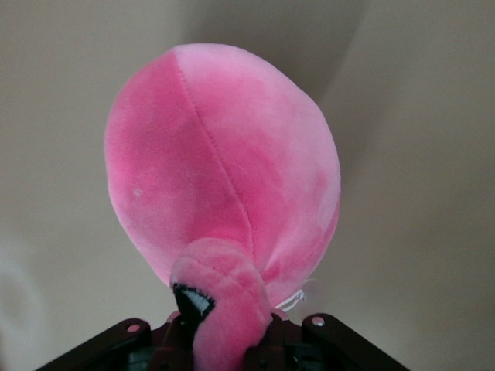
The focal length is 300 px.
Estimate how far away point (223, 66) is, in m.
0.162
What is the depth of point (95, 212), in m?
0.410
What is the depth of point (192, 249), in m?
0.124
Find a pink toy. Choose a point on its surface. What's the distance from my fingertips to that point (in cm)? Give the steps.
Where the fingertips would meet: at (229, 295), depth ≈ 16.4 cm
Pink toy: at (220, 154), depth ≈ 14.4 cm
Forward = object depth - fingertip depth = 14.4 - 16.4 = -2.0 cm
Right of the fingertips ≈ -0.3 cm
Down from the fingertips ≈ -7.5 cm
Distance = √(forward² + right² + down²) = √((-2.0)² + (-0.3)² + (-7.5)²) = 7.8 cm
